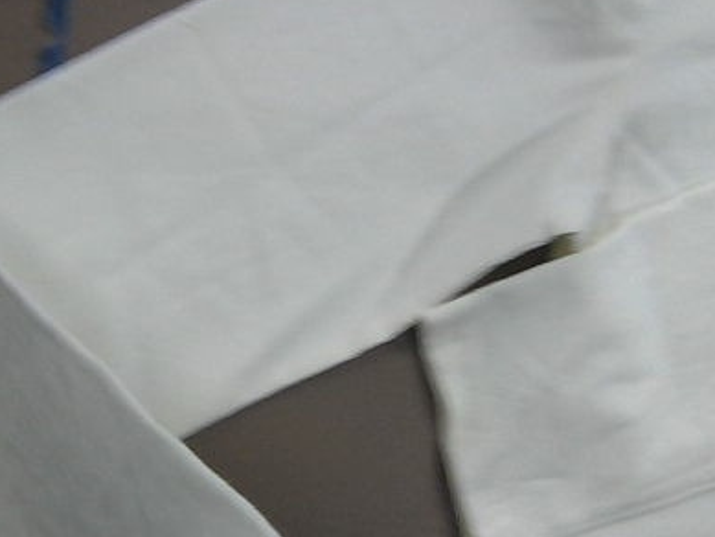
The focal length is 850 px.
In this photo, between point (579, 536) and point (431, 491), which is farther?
point (579, 536)

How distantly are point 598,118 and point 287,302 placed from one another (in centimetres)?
14.8

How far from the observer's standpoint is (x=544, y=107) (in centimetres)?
34.7

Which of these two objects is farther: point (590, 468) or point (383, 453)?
point (590, 468)

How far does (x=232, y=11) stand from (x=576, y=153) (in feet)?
0.49

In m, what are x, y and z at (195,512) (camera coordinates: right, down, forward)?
(-0.043, 0.064, 0.225)

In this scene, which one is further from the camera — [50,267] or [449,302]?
[449,302]

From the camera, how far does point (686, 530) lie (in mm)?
378

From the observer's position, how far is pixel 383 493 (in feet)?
1.09

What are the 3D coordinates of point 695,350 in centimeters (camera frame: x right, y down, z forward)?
(14.2, 3.4, 37.3)

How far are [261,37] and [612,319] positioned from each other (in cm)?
17.9

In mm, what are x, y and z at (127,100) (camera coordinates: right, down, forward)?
(-80, -59, 293)

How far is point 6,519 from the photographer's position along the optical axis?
258 mm

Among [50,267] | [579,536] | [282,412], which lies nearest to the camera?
[50,267]

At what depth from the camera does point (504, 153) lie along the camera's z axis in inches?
13.47

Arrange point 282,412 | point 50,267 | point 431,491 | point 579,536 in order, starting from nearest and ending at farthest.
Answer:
point 50,267 < point 282,412 < point 431,491 < point 579,536

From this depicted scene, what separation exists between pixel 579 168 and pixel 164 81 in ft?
0.55

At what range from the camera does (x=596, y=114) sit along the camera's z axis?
35.4cm

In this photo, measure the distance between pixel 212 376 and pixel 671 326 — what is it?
0.19 m

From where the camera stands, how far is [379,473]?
1.089 feet

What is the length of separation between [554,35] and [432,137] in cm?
6.7

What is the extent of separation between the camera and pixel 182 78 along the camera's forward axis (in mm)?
299

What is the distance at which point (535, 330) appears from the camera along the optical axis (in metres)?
0.34
